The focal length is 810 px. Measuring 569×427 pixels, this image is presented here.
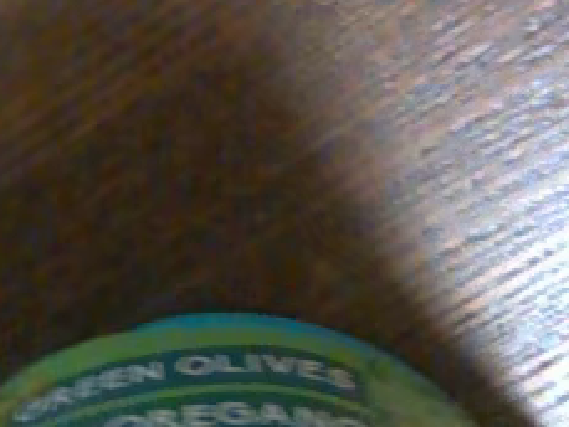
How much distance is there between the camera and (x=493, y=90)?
3.29 inches

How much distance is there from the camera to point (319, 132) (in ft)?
0.274

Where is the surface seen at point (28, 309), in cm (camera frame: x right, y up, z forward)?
(-2.8, -1.1, 8.7)

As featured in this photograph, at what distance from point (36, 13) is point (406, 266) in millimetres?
47

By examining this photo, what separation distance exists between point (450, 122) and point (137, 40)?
0.033 m

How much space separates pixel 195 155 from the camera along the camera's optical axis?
0.083 metres

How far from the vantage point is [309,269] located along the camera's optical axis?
0.289ft

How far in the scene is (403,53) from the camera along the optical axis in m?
0.082

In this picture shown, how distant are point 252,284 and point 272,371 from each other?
12mm

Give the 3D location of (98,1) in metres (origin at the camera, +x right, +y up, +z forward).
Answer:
(-0.018, 0.021, 0.077)

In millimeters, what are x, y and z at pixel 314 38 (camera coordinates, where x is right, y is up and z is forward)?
(3, 17, 80)

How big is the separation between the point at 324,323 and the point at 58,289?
0.029 m

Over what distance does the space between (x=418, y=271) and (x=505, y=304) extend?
11 millimetres

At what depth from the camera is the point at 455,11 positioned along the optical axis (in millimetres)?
81

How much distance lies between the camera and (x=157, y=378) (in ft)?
0.249

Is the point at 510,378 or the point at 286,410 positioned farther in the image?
the point at 510,378

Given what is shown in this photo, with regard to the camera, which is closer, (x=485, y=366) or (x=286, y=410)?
(x=286, y=410)

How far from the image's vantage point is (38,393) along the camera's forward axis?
7.8 centimetres

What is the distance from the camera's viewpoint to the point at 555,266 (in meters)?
0.090
